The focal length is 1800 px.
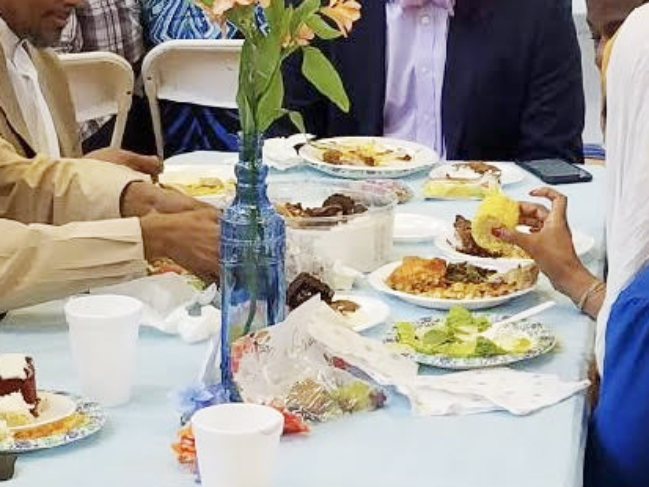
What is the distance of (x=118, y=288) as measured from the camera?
2848 millimetres

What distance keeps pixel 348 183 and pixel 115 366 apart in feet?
4.40

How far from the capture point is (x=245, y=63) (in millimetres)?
2358

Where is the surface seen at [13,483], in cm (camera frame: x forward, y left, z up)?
(216, 37, -29)

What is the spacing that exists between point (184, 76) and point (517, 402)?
2.32 meters

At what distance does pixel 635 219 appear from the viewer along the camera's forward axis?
251 cm

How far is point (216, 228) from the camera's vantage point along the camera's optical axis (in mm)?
2793

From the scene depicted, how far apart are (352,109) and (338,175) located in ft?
1.72

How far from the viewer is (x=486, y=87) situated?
4197 millimetres

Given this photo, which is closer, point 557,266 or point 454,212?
point 557,266

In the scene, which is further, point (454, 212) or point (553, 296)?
point (454, 212)

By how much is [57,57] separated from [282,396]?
5.56ft

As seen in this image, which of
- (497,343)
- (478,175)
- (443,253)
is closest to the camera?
(497,343)

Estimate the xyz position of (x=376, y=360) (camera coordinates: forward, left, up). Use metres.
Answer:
(2.52, -0.07, -0.16)

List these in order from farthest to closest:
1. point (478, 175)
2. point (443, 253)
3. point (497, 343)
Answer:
point (478, 175)
point (443, 253)
point (497, 343)

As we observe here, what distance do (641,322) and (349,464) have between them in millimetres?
445

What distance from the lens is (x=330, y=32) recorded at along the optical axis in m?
2.51

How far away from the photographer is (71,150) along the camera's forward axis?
3.90 meters

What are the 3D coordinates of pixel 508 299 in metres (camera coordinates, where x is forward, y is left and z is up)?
(2.88, -0.29, -0.09)

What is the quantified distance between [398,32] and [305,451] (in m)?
2.18

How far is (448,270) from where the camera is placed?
2996mm

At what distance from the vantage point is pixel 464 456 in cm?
228
